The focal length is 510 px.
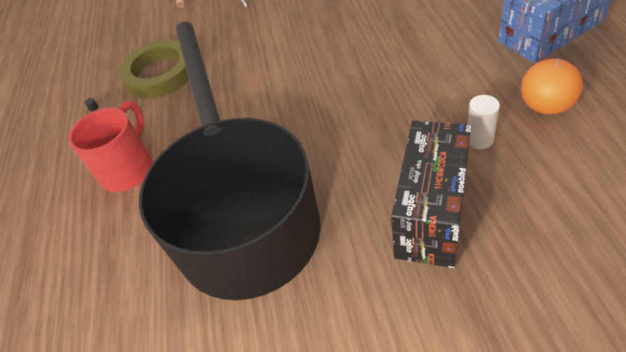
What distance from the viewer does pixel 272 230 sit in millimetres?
450

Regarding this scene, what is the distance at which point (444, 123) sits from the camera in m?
0.523

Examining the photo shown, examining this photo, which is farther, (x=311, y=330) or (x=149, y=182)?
(x=149, y=182)

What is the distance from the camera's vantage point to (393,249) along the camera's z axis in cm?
50.6

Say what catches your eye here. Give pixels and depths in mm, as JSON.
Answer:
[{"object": "box", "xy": [430, 193], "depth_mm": 470}, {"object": "mug", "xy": [117, 156], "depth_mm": 601}, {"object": "cap", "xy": [91, 104], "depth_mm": 744}]

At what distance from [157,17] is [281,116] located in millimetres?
372

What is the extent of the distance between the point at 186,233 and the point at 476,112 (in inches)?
13.77

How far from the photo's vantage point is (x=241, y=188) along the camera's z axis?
607 millimetres

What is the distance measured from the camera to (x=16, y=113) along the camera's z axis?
780 millimetres

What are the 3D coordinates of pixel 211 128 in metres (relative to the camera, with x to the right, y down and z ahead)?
(-0.110, -0.052, 0.551)

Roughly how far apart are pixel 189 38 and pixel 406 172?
32.0 cm

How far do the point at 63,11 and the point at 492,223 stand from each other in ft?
2.840

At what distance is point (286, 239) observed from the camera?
18.62 inches

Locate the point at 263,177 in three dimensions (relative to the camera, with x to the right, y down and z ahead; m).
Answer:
(-0.059, 0.002, 0.613)

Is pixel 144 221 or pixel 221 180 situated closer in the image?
pixel 144 221

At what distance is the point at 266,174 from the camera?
613mm

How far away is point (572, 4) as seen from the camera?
2.078 feet
